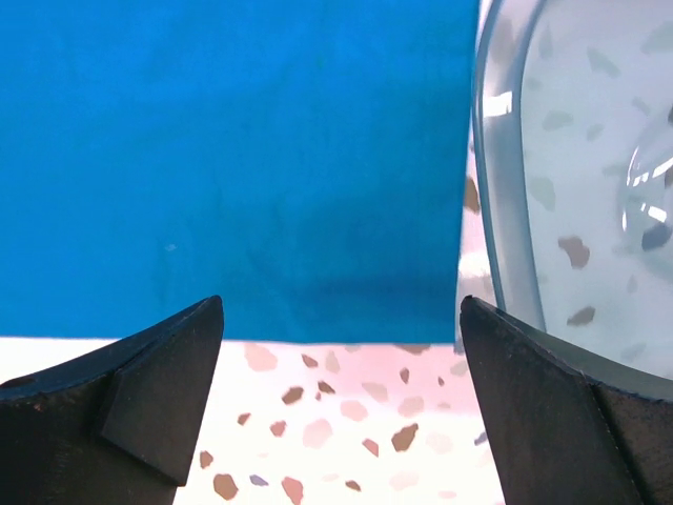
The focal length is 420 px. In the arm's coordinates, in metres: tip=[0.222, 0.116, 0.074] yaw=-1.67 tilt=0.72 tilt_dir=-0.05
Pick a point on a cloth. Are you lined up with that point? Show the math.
Cloth: at (258, 153)
Spot straight below the gripper: (348, 273)
Offset right in the picture ≈ -0.043 m
Offset up in the picture ≈ 0.060 m
Picture right, in the arm's axes = (cos(yaw), sin(yaw)) = (cos(-1.67), sin(-1.67)) = (-0.099, -0.995)
Picture up, in the arm's axes = (-sin(yaw), cos(yaw)) = (0.995, -0.099)
Move = offset right * picture right + offset up * picture up = -0.043 * (-0.099, -0.995) + 0.060 * (0.995, -0.099) = (0.064, 0.037) m
Target = tip + move = (0.222, 0.116) + (0.064, 0.037) = (0.286, 0.153) m
Distance to move = sqrt(0.064^2 + 0.037^2) = 0.074 m
Lined up (within 0.02 m)? 0.074 >= 0.02, so no
